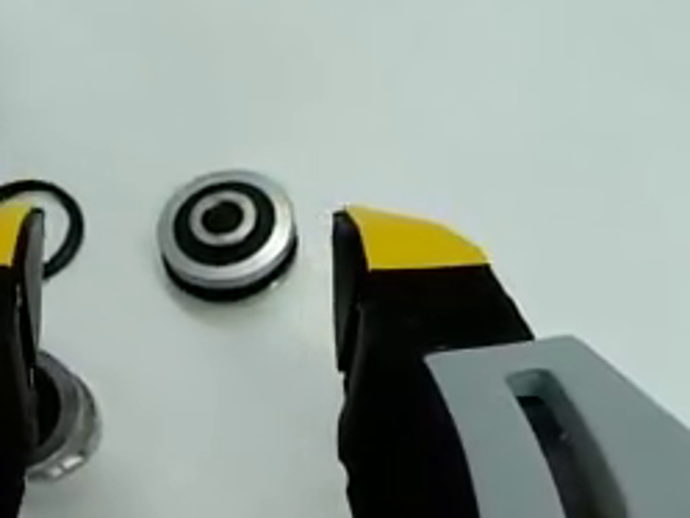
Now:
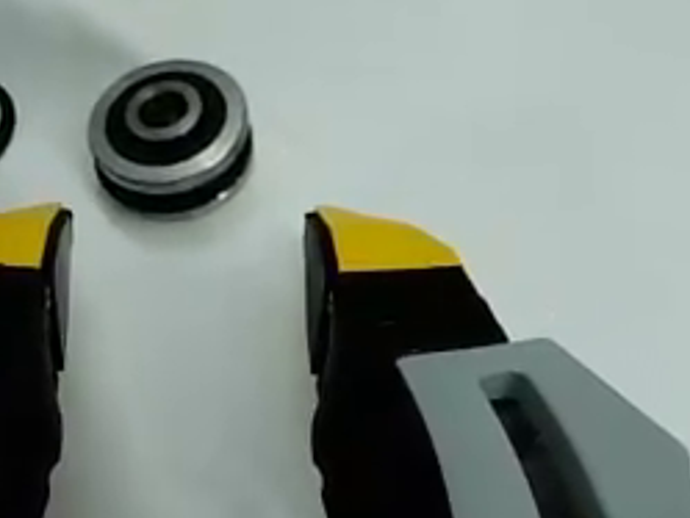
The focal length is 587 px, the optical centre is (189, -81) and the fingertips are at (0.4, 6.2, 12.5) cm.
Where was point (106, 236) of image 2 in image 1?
[174, 320]
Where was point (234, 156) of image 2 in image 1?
[284, 253]
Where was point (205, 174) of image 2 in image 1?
[260, 270]
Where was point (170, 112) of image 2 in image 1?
[229, 220]
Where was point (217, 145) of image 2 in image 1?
[270, 245]
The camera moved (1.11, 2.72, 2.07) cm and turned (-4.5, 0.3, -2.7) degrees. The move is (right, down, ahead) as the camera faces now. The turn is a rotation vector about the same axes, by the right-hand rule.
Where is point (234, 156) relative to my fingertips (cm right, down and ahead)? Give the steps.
Match in image 1: (284, 253)
Lens distortion: too large to triangulate
Depth by eye ≈ 13.3 cm
Right of the camera ≈ 1.1 cm
Down from the camera ≈ 5.7 cm
From the fingertips = (right, down, depth) − fingertips = (1.1, 5.7, 13.3) − (0.4, 6.2, 12.5) = (0.7, -0.5, 0.8) cm
Between the fingers? maybe
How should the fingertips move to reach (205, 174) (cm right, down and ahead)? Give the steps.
Match in image 1: (260, 270)
Lens distortion: too large to triangulate
Depth by eye ≈ 12.9 cm
Right of the camera ≈ 0.4 cm
Down from the camera ≈ 6.0 cm
From the fingertips = (right, down, depth) − fingertips = (0.4, 6.0, 12.9) − (0.4, 6.2, 12.5) = (0.0, -0.2, 0.4) cm
Between the fingers? yes
